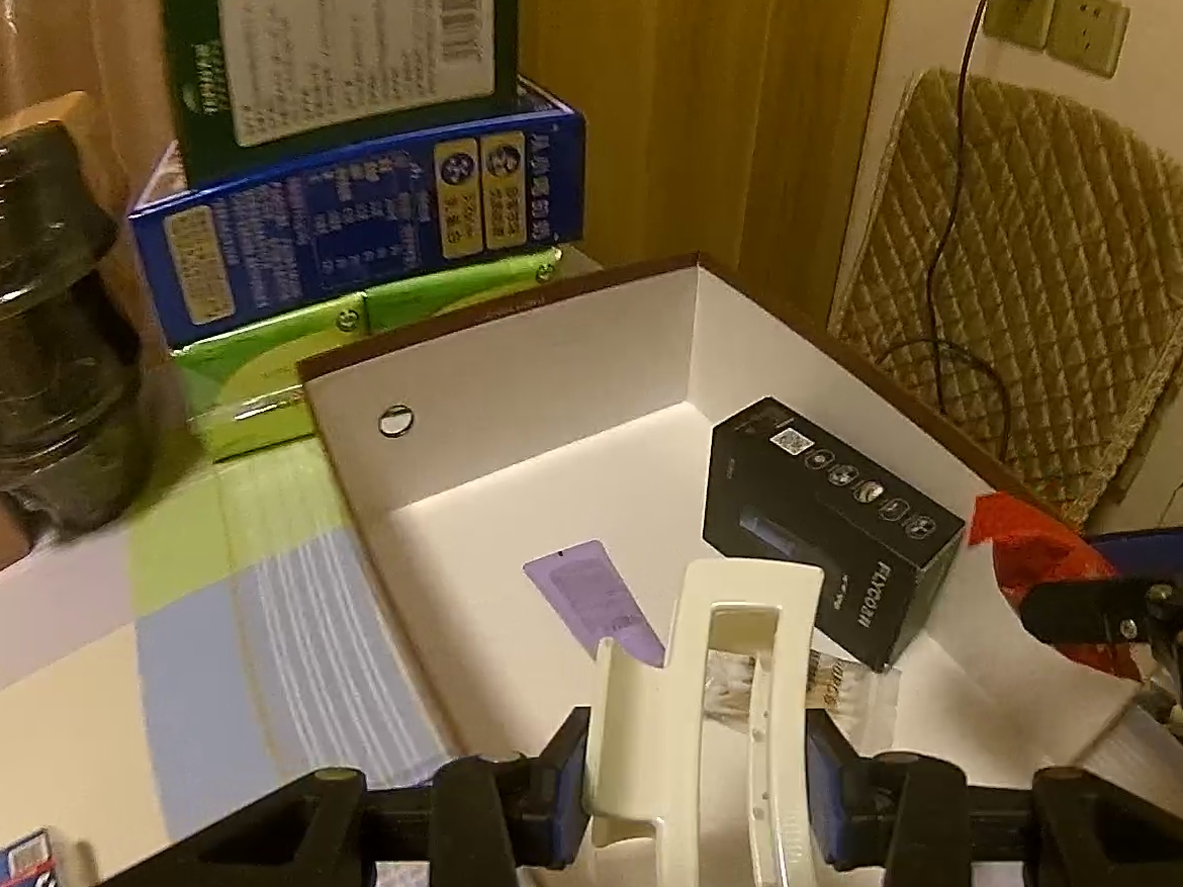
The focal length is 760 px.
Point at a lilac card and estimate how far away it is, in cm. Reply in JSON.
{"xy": [578, 580], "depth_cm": 39.3}
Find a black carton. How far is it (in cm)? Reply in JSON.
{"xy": [787, 489], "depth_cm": 35.5}
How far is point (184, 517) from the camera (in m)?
0.403
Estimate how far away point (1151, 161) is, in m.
0.571
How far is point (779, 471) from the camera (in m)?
0.354
